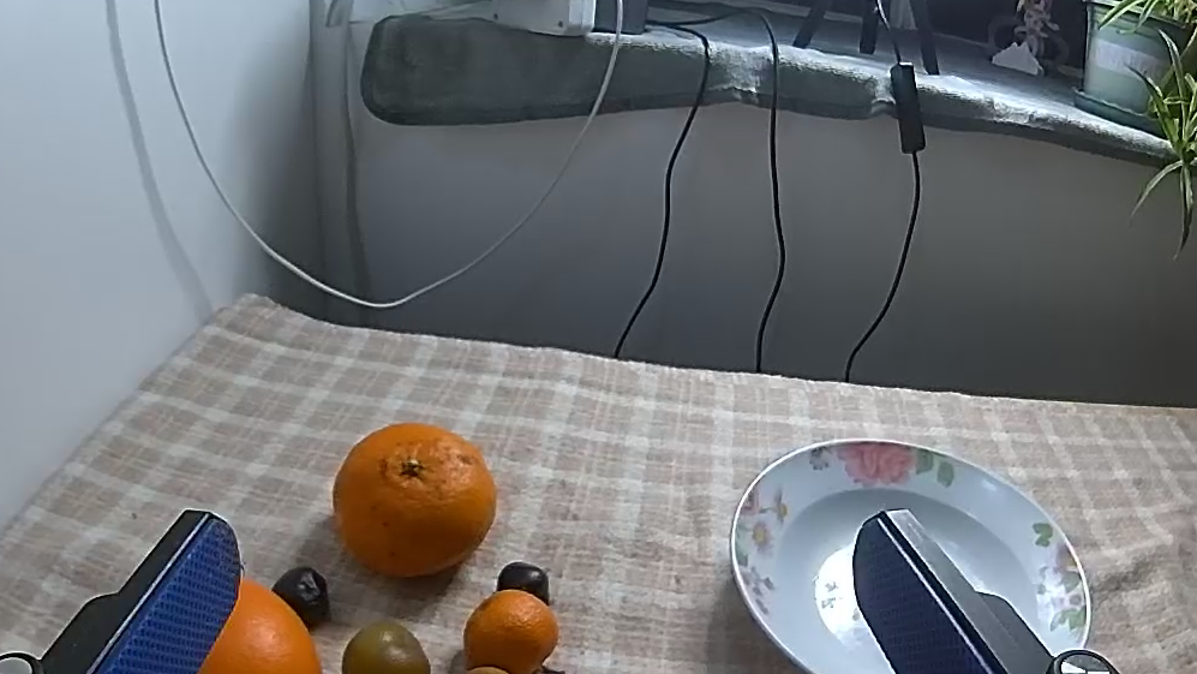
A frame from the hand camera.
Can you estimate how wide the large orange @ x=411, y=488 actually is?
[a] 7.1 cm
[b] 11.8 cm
a

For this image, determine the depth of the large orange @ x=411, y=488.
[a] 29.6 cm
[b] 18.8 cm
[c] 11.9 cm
a

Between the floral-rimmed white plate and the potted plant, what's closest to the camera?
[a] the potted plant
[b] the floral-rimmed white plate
b

